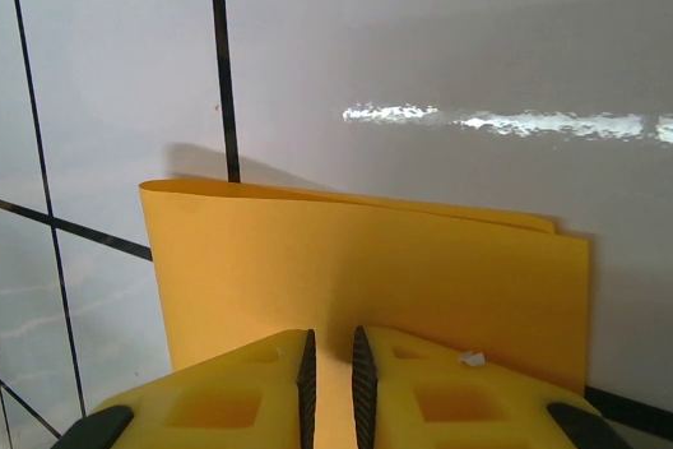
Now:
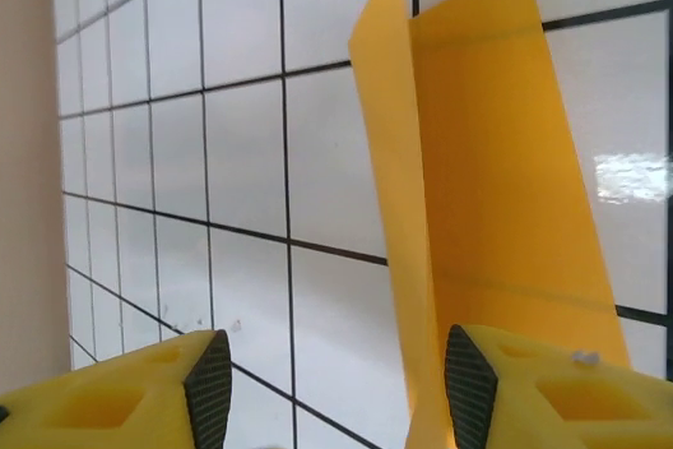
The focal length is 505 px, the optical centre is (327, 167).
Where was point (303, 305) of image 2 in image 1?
out of view
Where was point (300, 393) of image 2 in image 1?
out of view
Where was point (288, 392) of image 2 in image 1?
out of view
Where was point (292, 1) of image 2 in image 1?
[45, 102]
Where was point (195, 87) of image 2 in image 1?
out of view
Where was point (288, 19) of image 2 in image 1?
[45, 131]
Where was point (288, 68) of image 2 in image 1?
[56, 212]
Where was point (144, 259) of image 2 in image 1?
out of view
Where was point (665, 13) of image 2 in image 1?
out of view
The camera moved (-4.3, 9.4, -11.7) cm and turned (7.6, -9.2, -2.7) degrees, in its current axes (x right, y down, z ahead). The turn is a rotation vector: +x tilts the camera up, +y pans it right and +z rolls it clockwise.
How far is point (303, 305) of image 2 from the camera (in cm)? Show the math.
In image 1: out of view, so can't triangulate
Depth by eye: about 30.0 cm
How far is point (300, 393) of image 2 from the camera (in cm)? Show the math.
In image 1: out of view, so can't triangulate
Depth by eye: about 30.8 cm
